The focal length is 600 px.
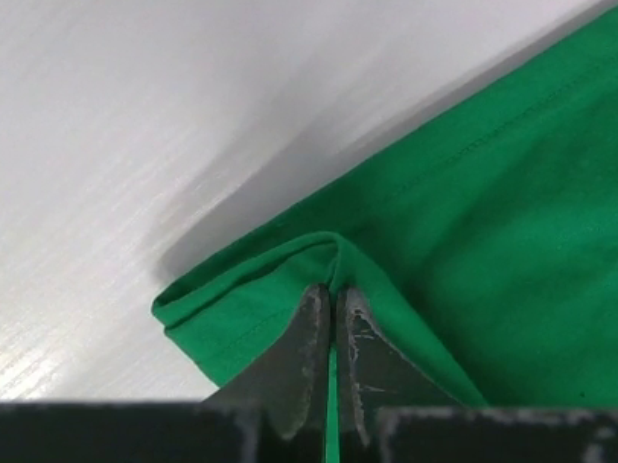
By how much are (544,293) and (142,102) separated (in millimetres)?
147

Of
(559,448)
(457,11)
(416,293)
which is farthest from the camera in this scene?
(416,293)

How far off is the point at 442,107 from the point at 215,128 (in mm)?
71

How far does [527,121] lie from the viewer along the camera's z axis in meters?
0.18

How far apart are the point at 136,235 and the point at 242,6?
0.08 meters

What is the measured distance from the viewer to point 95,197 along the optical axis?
193 millimetres

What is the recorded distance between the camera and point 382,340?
0.11 meters

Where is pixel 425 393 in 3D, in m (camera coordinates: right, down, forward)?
(0.016, 0.023, 0.082)

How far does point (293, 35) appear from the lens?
6.96 inches

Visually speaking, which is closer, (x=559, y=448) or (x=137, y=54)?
(x=559, y=448)

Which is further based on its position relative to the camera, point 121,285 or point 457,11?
point 121,285

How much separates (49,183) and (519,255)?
0.510ft

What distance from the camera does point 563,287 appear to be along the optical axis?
198 millimetres

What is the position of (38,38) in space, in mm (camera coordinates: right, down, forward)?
(-81, -58, 179)

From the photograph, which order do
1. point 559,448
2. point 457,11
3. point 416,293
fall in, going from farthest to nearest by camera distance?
point 416,293, point 457,11, point 559,448

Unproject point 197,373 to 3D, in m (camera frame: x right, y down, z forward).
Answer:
(-0.040, 0.051, 0.211)

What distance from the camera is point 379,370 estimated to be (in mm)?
92

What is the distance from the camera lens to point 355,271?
174 millimetres

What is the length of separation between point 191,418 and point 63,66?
173 millimetres

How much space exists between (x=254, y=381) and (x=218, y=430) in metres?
0.06

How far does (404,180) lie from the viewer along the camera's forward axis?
0.19 meters

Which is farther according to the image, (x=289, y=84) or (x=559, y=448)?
(x=289, y=84)

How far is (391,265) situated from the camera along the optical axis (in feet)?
0.65
